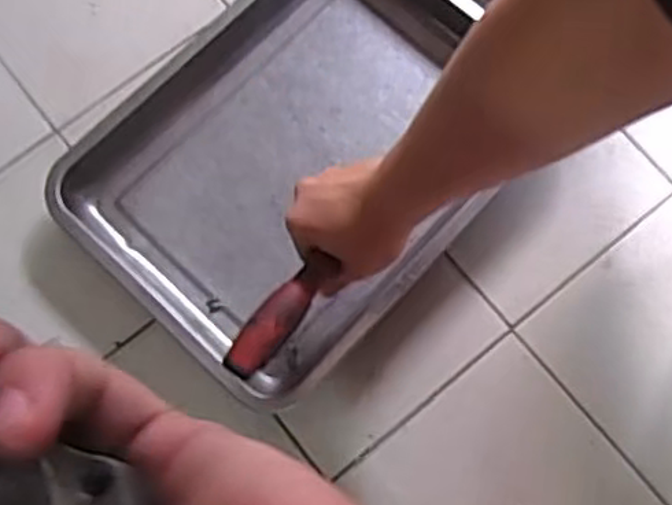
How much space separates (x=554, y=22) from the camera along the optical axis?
35.3 cm

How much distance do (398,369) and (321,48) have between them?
0.992ft

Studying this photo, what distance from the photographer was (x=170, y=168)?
2.518 feet

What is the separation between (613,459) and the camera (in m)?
0.695

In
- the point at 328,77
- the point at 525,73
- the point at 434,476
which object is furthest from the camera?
the point at 328,77

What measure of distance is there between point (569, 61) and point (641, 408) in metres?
0.429

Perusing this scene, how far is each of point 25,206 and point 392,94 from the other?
1.127 feet

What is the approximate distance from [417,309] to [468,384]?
2.98 inches

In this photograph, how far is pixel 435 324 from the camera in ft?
2.408

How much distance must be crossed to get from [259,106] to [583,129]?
1.381ft

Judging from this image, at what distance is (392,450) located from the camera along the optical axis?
0.703 metres

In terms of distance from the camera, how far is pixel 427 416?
2.341 ft

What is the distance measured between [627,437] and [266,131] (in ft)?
1.322

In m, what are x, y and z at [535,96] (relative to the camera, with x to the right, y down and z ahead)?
(0.091, -0.071, 0.388)

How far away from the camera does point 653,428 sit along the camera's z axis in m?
0.702

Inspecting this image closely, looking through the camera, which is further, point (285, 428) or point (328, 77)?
point (328, 77)

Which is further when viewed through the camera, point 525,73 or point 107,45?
point 107,45

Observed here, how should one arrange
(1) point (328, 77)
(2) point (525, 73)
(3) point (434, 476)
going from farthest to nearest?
1. (1) point (328, 77)
2. (3) point (434, 476)
3. (2) point (525, 73)

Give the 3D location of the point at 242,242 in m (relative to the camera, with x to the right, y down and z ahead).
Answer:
(-0.081, -0.009, 0.748)

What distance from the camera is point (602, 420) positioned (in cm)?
70.4

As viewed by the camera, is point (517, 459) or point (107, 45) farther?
point (107, 45)

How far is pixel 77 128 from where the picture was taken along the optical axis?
782 mm

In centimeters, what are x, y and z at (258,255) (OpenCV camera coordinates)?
(-6.7, 0.3, 74.4)
